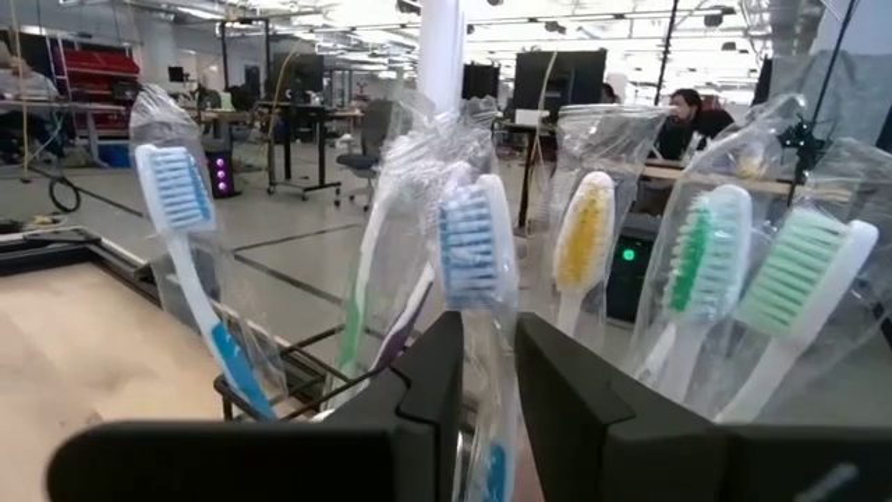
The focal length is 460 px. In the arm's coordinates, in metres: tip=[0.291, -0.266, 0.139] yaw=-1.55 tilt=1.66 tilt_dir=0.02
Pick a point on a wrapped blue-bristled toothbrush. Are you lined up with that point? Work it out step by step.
Wrapped blue-bristled toothbrush: at (474, 244)
Where the gripper would land if lowered vertically: (489, 328)
Offset right in the image ≈ -0.005 m
Offset up in the image ≈ 0.004 m
Image right, in the arm's axes = (cos(yaw), sin(yaw)) = (cos(-1.55), sin(-1.55)) = (0.021, -1.000)
Image up, in the arm's axes = (-sin(yaw), cos(yaw)) = (1.000, 0.021)
Move = offset right × image right + offset up × image up = -0.005 × (0.021, -1.000) + 0.004 × (1.000, 0.021) = (0.004, 0.005) m
New position = tip + move = (0.291, -0.266) + (0.004, 0.005) = (0.295, -0.261) m
Distance to move = √(0.004² + 0.005²) = 0.006 m
Lined up (within 0.02 m)? 0.006 < 0.02, so yes
